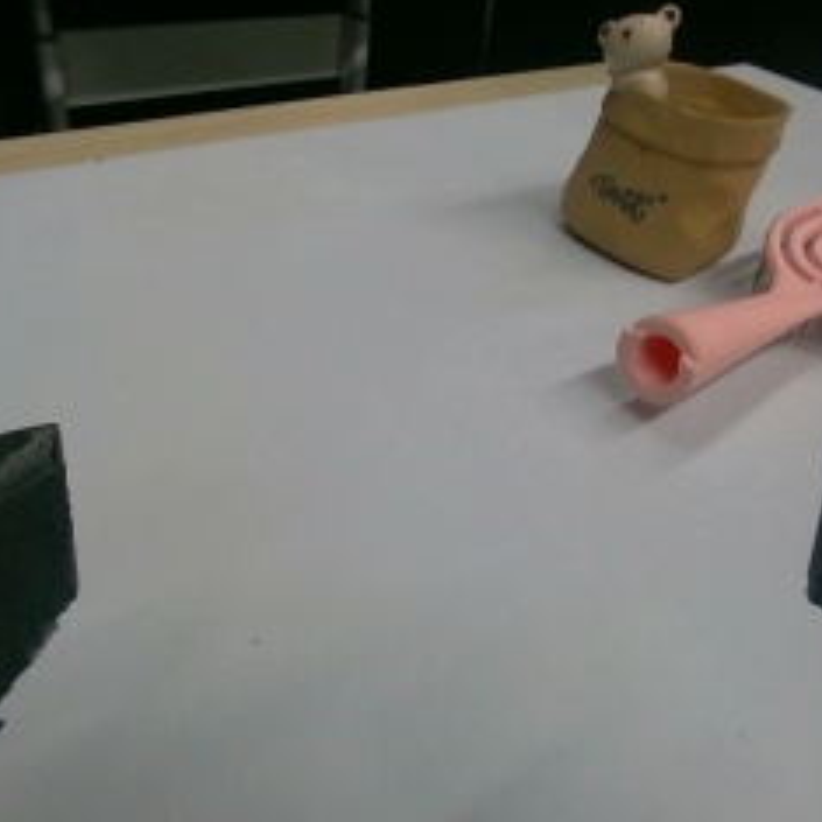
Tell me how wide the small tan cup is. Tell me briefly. About 74 millimetres, judging by the image.
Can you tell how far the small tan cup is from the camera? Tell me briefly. The small tan cup sits about 319 millimetres away.
